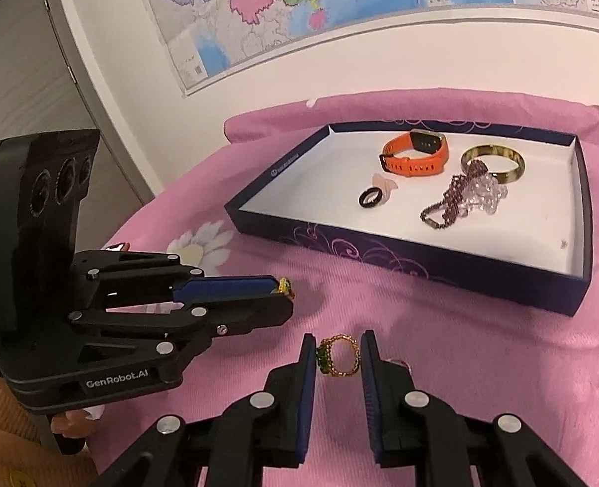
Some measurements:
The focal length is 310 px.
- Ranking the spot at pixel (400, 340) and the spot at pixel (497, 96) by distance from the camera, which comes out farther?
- the spot at pixel (497, 96)
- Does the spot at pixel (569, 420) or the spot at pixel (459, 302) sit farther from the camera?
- the spot at pixel (459, 302)
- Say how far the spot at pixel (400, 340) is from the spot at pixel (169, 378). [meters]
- ~0.117 m
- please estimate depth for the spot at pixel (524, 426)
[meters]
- ~0.051 m
